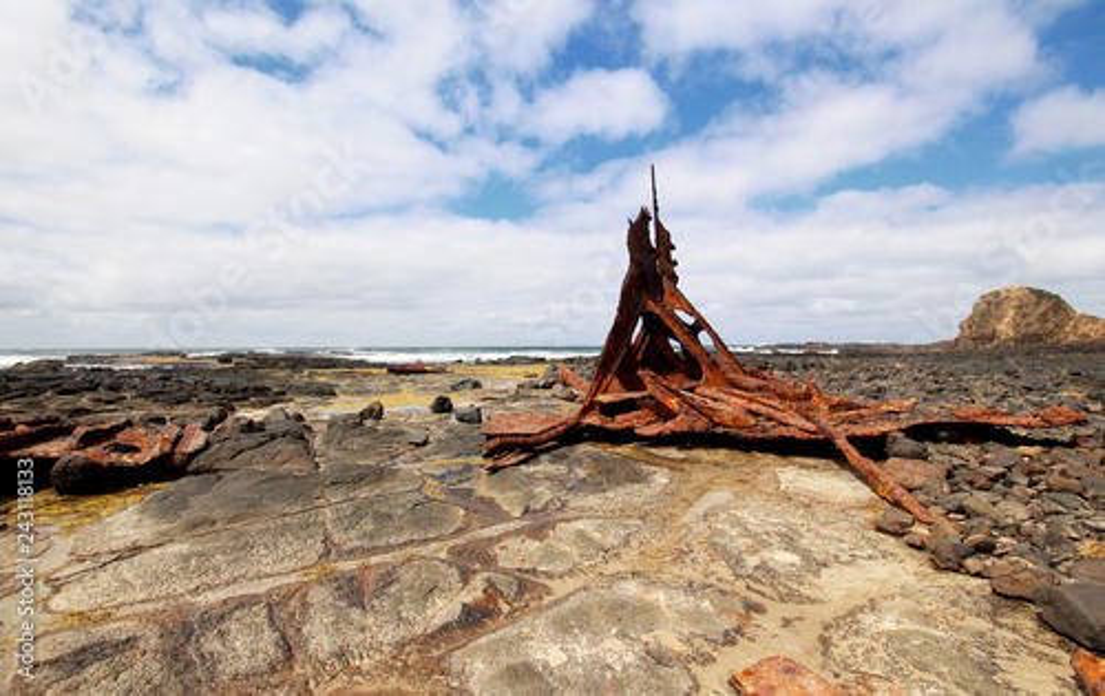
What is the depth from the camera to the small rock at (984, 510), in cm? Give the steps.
Edge pixels: (962, 501), (1002, 516)
Actual span across the line of sight: about 32.7 cm
Apparent span = sqrt((1002 - 962)^2 + (516 - 501)^2) = 43 px
Focal length: about 460 px
Distance from the camera = focal length * actual span / apparent span = 460 * 32.7 / 43 = 349.8 cm
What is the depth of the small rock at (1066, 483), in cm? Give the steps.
Edge pixels: (1043, 481), (1082, 485)
Actual span across the line of sight: about 33.1 cm
Apparent span = sqrt((1082 - 1043)^2 + (485 - 481)^2) = 39 px
Distance from the camera = focal length * actual span / apparent span = 460 * 33.1 / 39 = 390.4 cm
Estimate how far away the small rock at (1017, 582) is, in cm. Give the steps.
Edge pixels: (987, 569), (1054, 582)
Actual span across the line of sight: about 39.5 cm
Apparent span = sqrt((1054 - 987)^2 + (582 - 569)^2) = 68 px
Distance from the camera = focal length * actual span / apparent span = 460 * 39.5 / 68 = 267.2 cm
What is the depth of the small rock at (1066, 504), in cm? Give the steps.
Edge pixels: (1041, 500), (1088, 504)
Actual span across the line of sight: about 37.9 cm
Apparent span = sqrt((1088 - 1041)^2 + (504 - 500)^2) = 47 px
Distance from the camera = focal length * actual span / apparent span = 460 * 37.9 / 47 = 370.9 cm
